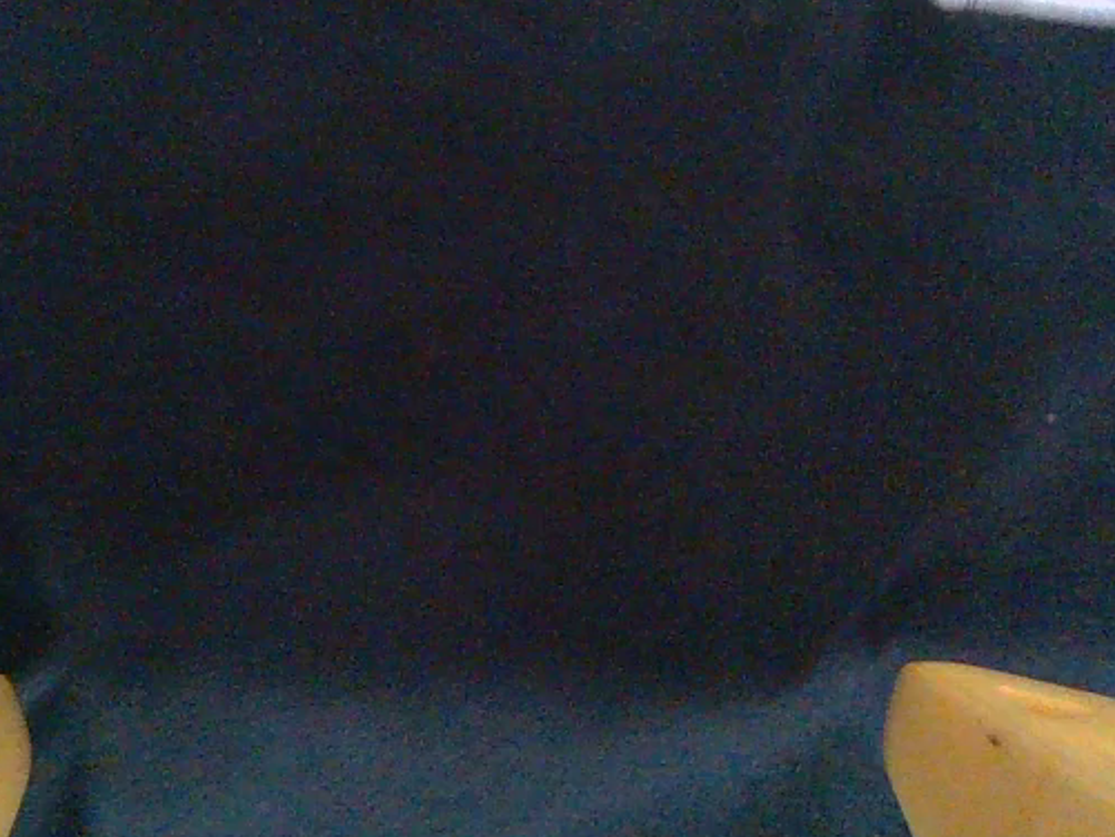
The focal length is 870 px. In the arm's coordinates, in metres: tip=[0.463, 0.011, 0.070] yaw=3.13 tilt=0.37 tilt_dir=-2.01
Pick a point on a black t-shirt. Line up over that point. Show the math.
Black t-shirt: pixel (417, 274)
Where the gripper would land: (397, 551)
Error right in the image ≈ 0.004 m
Error up in the image ≈ 0.048 m
Image right, in the arm's axes = (cos(yaw), sin(yaw)) = (cos(3.13), sin(3.13)) = (-1.000, 0.012)
Image up, in the arm's axes = (-sin(yaw), cos(yaw)) = (-0.012, -1.000)
Move = error right × image right + error up × image up = 0.004 × (-1.000, 0.012) + 0.048 × (-0.012, -1.000) = (-0.005, -0.048) m
New position = tip + move = (0.463, 0.011) + (-0.005, -0.048) = (0.458, -0.037) m
Length of the move = √((-0.005)² + (-0.048)²) = 0.048 m
Lined up before moving (within 0.02 m)? 0.048 ≥ 0.02, so no
